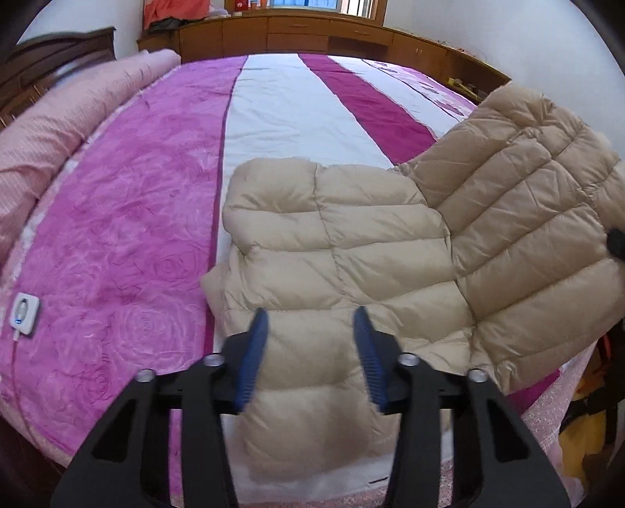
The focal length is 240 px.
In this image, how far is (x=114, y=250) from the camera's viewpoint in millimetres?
238

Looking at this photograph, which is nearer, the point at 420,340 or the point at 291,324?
the point at 291,324

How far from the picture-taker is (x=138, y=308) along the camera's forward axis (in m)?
0.198

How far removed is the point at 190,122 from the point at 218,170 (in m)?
0.226

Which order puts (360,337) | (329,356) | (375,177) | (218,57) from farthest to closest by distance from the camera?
(218,57) > (375,177) > (329,356) > (360,337)

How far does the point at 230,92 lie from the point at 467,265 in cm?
70.2

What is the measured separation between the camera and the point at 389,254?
178 mm

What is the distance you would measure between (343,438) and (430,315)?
108mm

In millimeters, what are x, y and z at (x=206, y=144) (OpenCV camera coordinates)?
(-189, -204, 378)

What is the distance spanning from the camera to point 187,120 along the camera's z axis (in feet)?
1.440

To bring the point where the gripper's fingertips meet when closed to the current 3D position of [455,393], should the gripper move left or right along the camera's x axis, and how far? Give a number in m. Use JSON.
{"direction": "right", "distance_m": 0.047}

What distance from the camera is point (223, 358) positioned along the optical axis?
77 mm

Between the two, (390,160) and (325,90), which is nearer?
(390,160)

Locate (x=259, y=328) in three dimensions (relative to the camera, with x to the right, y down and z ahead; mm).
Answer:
(-22, 32, 102)

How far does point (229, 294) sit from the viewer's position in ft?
0.492

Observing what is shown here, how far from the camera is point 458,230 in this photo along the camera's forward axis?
0.195 metres

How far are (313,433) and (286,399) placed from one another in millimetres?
27

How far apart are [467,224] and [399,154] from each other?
271mm

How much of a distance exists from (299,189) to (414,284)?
4.86 inches

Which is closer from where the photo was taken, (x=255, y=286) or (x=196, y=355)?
(x=255, y=286)

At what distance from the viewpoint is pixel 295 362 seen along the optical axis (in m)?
0.128

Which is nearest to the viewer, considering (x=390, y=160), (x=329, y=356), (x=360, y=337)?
(x=360, y=337)

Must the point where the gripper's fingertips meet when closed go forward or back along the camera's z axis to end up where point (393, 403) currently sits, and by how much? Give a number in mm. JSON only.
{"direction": "back", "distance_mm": 68}

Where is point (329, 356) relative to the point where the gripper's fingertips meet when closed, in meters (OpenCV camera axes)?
(0.011, 0.024, 0.002)

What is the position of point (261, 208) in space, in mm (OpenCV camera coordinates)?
(-41, -39, 194)

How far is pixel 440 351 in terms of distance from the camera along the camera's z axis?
0.512 feet

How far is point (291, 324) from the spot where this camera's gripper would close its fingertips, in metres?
0.016
